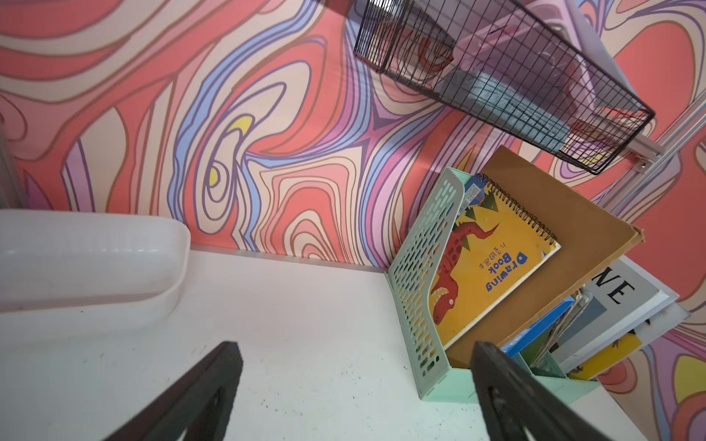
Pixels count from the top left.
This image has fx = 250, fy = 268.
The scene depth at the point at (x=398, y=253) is 57 centimetres.
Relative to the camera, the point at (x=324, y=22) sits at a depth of 35 centimetres.
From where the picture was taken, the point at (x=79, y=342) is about 30 centimetres away.
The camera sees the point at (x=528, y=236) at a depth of 35 centimetres.
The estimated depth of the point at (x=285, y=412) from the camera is 32 centimetres.
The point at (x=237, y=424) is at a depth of 29 centimetres.
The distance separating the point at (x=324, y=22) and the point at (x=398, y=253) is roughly 43 centimetres.
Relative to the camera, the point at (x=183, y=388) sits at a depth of 7 centimetres.
